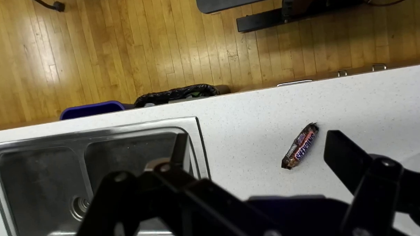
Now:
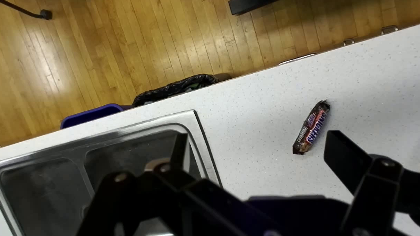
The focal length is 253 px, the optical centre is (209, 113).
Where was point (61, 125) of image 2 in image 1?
[61, 116]
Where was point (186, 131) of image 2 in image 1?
[185, 135]
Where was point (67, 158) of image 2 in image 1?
[68, 147]
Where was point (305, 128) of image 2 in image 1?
[295, 145]
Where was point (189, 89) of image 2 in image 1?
[190, 96]
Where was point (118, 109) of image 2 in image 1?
[120, 107]
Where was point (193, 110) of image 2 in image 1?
[195, 116]
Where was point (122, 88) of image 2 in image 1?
[124, 86]
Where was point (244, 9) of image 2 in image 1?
[250, 28]
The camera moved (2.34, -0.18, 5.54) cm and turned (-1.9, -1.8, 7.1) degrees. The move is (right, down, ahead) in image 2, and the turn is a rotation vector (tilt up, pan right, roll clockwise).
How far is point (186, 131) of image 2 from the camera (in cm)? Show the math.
In image 1: (185, 135)
Lens distortion: small
Corrected for the turn = (185, 135) rotated by (1.9, 1.8, -7.1) degrees = (195, 129)
Parallax in x = 195 - 186 = 9 px, too small to triangulate
Depth ≈ 65.0 cm
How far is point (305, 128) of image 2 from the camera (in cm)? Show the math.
In image 1: (295, 145)
Lens distortion: small
Corrected for the turn = (295, 145) rotated by (1.9, 1.8, -7.1) degrees = (306, 125)
Parallax in y = 125 - 128 = -3 px, too small to triangulate
Depth ≈ 55.5 cm
